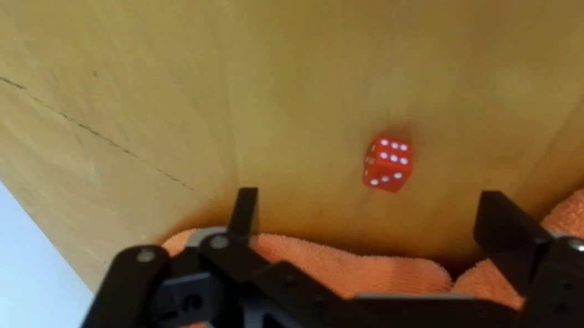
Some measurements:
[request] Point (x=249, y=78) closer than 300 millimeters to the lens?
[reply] yes
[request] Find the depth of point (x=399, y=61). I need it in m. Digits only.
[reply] 0.138
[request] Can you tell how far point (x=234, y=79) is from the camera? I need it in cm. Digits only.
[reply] 15.4
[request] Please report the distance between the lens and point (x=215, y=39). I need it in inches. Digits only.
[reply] 5.6
